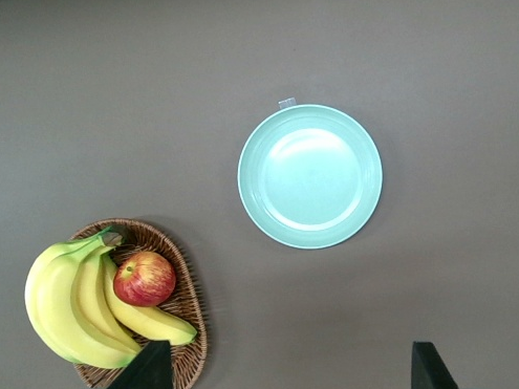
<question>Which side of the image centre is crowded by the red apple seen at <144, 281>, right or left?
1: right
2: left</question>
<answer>2</answer>
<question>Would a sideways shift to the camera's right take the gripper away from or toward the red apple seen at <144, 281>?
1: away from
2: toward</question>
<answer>1</answer>
